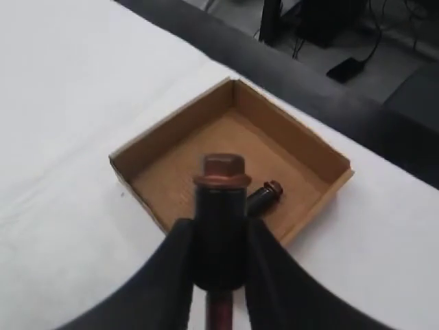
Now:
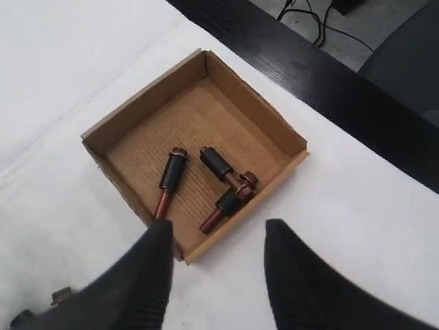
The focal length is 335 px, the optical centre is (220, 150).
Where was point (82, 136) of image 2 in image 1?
[110, 156]
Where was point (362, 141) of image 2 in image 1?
[400, 167]
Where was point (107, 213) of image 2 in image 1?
[131, 246]
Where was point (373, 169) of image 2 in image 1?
[418, 194]
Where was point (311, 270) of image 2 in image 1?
on the gripper
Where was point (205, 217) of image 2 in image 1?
hidden
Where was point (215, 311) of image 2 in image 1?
out of view
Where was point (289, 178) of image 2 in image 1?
[330, 205]
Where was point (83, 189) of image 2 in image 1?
[104, 220]
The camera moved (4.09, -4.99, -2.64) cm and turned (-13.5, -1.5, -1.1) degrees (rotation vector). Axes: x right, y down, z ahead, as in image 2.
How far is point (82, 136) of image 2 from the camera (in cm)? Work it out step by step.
Same point in image 1: (110, 156)
Lens distortion: small
Without the rotation = (110, 156) rotated by (13.5, 1.5, 1.1) degrees = (118, 74)
Parallax in y = 74 - 136 = -62 px
Pixels from centre = 74 - 150 = -76 px
Depth = (focal length * move down - pixels from centre * move ahead) / parallax = (335 * (-4.99) - (-76) * (-2.64)) / (-62) = (-1671.65 - 200.64) / (-62) = -1872.29 / (-62) = 30.2 cm
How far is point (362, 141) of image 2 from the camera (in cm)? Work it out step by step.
Same point in image 1: (400, 167)
Lens distortion: small
Without the rotation = (400, 167) rotated by (13.5, 1.5, 1.1) degrees = (415, 91)
Parallax in x = 415 - 362 = 53 px
Pixels from centre = 415 - 220 = 195 px
Depth = (focal length * move right - pixels from centre * move ahead) / parallax = (335 * 4.09 - 195 * (-2.64)) / 53 = (1370.15 - (-514.8)) / 53 = 1884.95 / 53 = 35.6 cm
